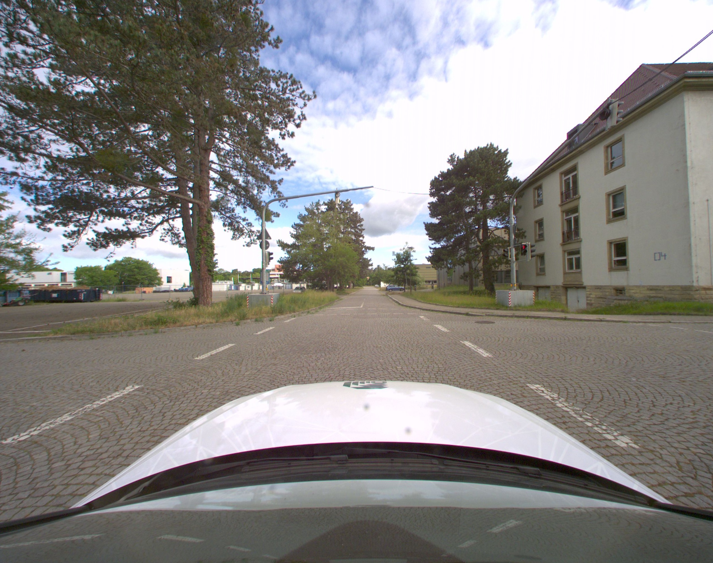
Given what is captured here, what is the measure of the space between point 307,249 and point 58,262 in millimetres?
26456

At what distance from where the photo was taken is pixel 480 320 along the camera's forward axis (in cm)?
1059

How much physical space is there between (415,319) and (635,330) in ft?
21.7

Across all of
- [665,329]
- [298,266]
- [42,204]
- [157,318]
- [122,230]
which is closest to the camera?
[665,329]

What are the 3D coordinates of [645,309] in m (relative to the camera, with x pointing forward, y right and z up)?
(13.84, 14.72, -1.51)

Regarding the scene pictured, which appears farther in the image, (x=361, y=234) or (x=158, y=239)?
(x=361, y=234)

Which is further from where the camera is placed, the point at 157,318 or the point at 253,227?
the point at 253,227

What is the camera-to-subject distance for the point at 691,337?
264 inches

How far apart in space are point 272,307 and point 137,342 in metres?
5.88

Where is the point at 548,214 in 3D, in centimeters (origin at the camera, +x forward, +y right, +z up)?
(2575, 1807, 625)

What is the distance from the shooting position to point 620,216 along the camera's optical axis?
1853 centimetres

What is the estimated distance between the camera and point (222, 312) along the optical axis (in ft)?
40.7

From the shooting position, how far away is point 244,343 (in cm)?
724

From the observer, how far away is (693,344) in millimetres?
6124

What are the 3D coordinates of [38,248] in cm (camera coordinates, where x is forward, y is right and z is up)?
(2341, -2837, 274)

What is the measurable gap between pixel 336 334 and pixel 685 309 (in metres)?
15.9

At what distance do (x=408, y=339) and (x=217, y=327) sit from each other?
7.74m

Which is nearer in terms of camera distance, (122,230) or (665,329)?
(665,329)

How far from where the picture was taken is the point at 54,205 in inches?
503

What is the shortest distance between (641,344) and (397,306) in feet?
42.2

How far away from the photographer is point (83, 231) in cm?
1491

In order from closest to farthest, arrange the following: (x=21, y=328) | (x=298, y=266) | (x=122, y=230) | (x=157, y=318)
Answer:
(x=157, y=318)
(x=21, y=328)
(x=122, y=230)
(x=298, y=266)

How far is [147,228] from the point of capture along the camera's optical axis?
16.8 metres
